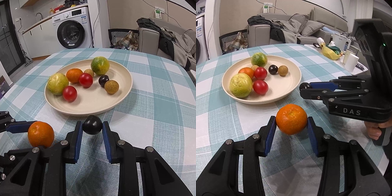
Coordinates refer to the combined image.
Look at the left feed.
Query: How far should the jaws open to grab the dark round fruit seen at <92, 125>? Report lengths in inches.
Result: It's about 0.9 inches across.
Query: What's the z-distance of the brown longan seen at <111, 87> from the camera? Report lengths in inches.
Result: Its depth is about 7.2 inches.
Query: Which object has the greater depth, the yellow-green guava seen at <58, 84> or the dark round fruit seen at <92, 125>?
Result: That's the yellow-green guava.
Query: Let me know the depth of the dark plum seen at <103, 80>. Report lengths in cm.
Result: Maybe 20.7 centimeters.
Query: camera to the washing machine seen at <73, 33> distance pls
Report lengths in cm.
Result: Around 131.4 centimeters.
